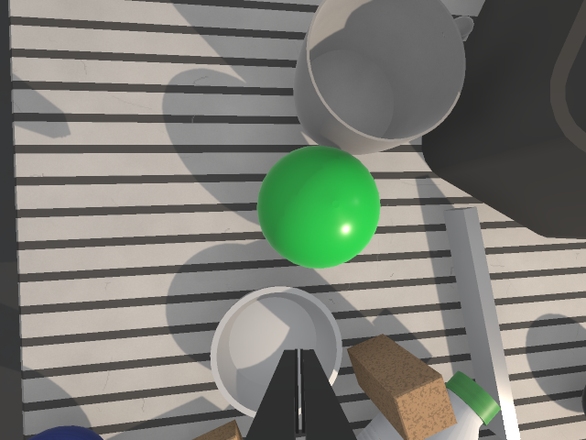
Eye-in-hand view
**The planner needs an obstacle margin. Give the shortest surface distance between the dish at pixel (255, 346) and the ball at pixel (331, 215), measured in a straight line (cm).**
1.5 cm.

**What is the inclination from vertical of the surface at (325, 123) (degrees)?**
1°.

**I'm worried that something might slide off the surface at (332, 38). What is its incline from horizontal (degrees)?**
80°.

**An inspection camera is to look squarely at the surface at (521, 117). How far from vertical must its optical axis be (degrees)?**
90°.

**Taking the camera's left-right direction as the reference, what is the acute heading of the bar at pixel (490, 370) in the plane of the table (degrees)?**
78°.

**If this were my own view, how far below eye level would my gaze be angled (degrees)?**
80°.

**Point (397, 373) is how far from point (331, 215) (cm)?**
9.5 cm.

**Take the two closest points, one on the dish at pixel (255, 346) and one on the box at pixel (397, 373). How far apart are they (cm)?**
1.2 cm.

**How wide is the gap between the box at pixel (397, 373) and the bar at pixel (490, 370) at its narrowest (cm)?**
5.9 cm.

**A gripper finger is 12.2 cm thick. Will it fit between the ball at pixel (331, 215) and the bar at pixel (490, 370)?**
Nope.

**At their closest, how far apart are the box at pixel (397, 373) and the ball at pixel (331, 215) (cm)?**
6.3 cm.

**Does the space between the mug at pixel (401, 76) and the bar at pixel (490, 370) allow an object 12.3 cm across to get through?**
Nope.

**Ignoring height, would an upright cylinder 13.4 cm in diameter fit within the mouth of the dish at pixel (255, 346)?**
Nope.

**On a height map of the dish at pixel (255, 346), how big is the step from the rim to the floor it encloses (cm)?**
2.2 cm.

